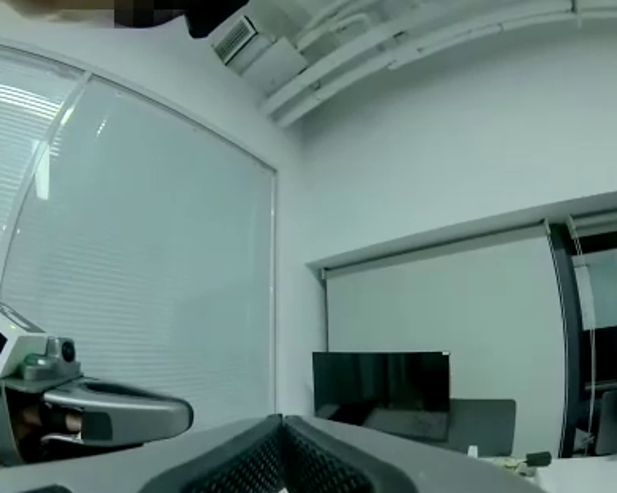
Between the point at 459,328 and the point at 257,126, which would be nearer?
the point at 459,328

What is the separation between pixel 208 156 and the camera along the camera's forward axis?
1255 mm

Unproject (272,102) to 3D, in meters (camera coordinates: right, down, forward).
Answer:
(-0.244, -1.070, 1.684)

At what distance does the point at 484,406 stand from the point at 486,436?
137 millimetres

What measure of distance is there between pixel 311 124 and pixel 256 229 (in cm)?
122.9

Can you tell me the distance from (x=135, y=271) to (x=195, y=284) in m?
0.279

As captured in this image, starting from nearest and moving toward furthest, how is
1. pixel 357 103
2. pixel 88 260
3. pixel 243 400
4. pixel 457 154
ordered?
1. pixel 88 260
2. pixel 243 400
3. pixel 457 154
4. pixel 357 103

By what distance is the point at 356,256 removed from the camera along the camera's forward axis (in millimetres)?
1522

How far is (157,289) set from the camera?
87.2 centimetres

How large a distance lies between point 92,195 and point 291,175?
129.3 cm

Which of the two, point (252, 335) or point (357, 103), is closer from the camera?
point (252, 335)

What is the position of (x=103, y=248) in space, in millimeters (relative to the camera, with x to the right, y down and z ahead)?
(-776, -27, 740)

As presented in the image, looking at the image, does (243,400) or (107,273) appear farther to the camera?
(243,400)

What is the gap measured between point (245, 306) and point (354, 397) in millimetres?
720

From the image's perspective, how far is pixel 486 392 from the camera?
91.9cm

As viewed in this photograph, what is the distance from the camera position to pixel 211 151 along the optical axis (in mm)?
1279

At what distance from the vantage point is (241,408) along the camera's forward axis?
997mm

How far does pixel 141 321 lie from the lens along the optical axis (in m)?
0.782

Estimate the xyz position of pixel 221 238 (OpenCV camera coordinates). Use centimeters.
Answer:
(-44.5, -5.0, 119.3)

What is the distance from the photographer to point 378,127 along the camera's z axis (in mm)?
1627

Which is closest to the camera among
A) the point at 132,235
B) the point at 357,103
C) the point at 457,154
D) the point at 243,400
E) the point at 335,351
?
the point at 132,235

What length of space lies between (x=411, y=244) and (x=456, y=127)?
74.7 centimetres

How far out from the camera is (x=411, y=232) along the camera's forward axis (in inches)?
50.39
